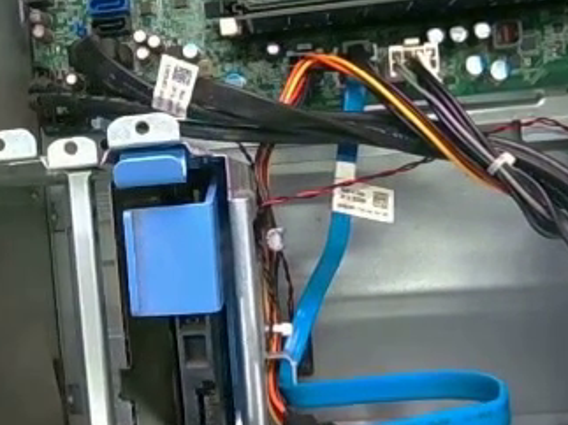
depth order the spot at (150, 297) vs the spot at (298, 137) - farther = the spot at (298, 137)
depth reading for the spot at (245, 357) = 17.6 centimeters
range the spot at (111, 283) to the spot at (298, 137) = 10.2 centimeters
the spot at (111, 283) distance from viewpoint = 16.9 centimeters
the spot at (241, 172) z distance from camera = 18.6 centimeters
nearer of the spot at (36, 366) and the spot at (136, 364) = the spot at (136, 364)
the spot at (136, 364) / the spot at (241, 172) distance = 5.7 centimeters
